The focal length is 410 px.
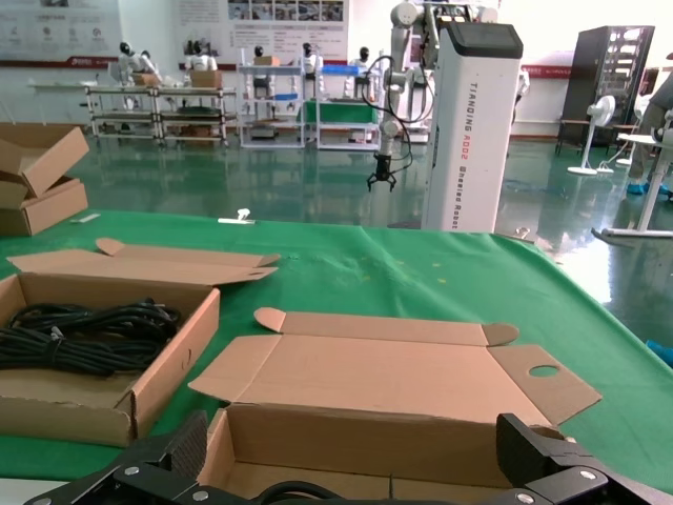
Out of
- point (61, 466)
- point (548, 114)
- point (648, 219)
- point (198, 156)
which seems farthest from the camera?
point (548, 114)

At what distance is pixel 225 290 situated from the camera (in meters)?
0.557

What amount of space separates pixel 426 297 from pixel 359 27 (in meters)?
5.313

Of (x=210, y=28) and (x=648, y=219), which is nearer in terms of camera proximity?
(x=648, y=219)

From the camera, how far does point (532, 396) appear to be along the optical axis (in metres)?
0.326

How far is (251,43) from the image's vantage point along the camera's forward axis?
517.7 cm

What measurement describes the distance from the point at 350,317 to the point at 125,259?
0.353 m

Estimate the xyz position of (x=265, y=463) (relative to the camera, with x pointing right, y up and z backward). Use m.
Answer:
(-0.055, -0.159, -0.310)

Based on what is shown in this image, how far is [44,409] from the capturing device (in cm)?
30.1

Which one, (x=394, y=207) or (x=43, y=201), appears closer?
(x=43, y=201)

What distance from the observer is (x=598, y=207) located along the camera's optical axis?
3.366 meters

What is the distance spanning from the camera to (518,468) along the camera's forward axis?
138 mm

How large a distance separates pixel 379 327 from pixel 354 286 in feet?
0.383

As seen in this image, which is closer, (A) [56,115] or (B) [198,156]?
(B) [198,156]

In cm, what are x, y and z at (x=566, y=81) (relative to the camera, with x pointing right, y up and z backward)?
(288.3, 218.3, -515.8)

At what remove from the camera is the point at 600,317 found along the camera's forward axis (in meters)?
0.512

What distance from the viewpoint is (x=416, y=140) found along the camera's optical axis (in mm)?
4854

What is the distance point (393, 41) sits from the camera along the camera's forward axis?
174.4 cm

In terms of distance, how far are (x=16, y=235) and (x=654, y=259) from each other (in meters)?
3.031

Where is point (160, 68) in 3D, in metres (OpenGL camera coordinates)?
(-2.311, 2.404, -5.303)

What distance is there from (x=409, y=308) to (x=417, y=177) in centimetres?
361.6

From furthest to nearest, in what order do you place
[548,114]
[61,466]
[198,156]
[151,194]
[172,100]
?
[548,114], [172,100], [198,156], [151,194], [61,466]

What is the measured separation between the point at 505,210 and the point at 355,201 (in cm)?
116.9
